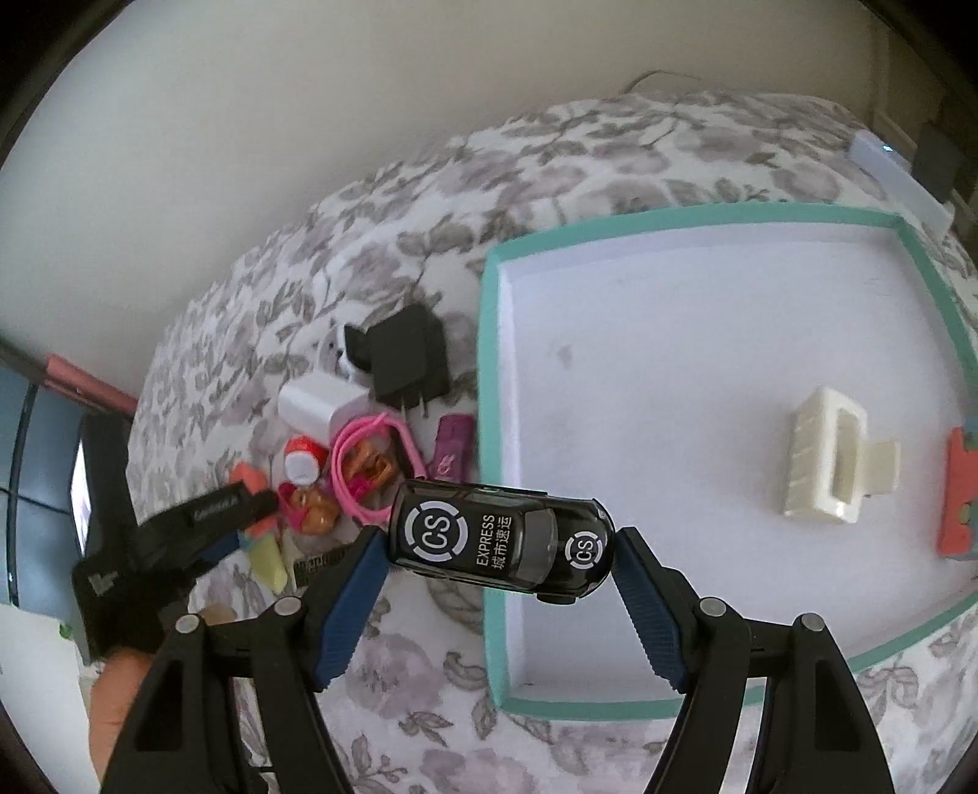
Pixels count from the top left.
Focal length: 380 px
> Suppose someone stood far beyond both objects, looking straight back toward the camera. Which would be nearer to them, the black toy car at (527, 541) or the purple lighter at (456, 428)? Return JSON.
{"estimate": "the purple lighter"}
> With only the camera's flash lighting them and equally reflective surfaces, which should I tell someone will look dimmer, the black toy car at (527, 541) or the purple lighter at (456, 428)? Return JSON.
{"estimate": "the purple lighter"}
